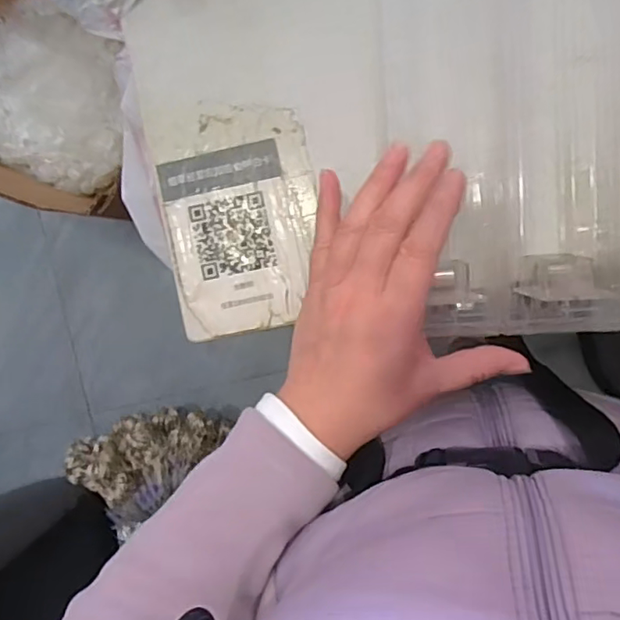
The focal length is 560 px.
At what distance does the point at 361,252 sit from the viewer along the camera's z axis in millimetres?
288

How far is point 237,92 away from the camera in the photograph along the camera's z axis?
348mm

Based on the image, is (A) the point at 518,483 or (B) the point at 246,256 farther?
(B) the point at 246,256

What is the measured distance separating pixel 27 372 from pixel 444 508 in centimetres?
121.0

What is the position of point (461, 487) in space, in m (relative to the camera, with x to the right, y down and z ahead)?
(0.068, 0.080, 0.254)

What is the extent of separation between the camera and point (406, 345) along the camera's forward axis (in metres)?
0.281

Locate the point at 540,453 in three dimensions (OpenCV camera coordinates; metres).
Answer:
(0.130, 0.081, 0.317)

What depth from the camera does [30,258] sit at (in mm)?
1220

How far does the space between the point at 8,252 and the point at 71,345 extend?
23.8 cm

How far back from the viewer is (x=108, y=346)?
126.4cm

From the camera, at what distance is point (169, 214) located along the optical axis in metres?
0.357

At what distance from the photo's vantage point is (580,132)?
1.096 ft

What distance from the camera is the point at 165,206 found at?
0.356 meters

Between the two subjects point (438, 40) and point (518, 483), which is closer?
point (518, 483)

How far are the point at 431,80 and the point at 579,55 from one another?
0.086 meters

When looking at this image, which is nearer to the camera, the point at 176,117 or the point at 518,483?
the point at 518,483

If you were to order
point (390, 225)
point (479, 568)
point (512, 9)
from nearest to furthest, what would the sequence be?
point (479, 568)
point (390, 225)
point (512, 9)

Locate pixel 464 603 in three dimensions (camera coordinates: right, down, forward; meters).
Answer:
(0.056, 0.107, 0.205)

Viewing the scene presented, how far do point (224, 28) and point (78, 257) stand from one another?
995mm

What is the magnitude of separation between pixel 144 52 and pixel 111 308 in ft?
3.235

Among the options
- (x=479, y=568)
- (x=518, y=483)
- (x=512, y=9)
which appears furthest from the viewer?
(x=512, y=9)

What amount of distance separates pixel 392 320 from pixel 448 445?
4.20 inches

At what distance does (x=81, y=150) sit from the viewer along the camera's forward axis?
2.667 feet
